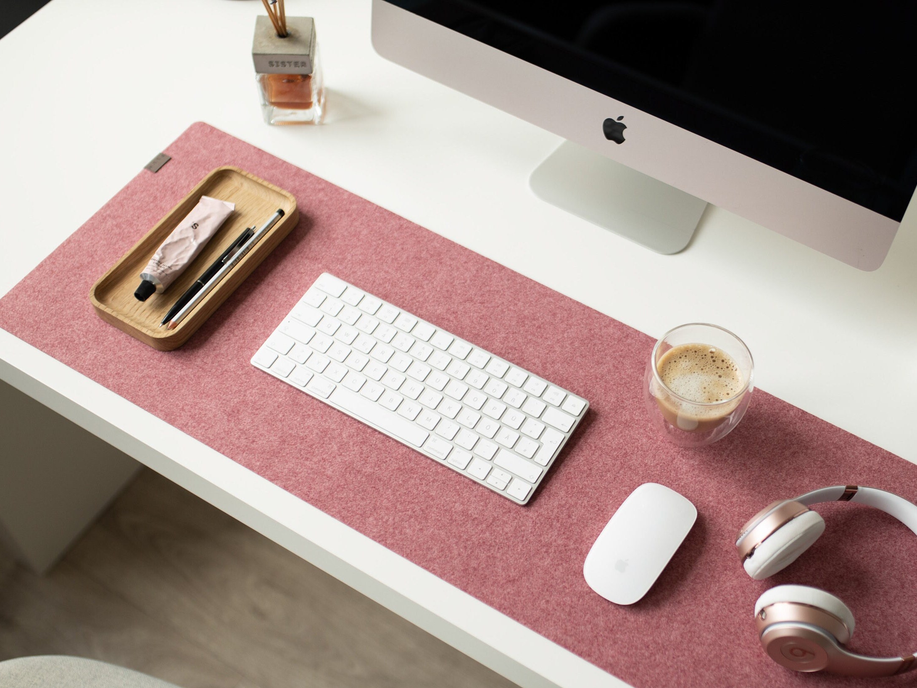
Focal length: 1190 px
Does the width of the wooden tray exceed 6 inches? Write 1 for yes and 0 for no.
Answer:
0
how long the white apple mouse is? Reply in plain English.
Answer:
4.1 inches, roughly.
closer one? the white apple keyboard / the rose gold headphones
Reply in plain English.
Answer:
I'd say the rose gold headphones.
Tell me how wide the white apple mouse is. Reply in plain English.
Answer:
About 2.3 inches across.
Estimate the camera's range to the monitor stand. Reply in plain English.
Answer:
46.0 inches, roughly.
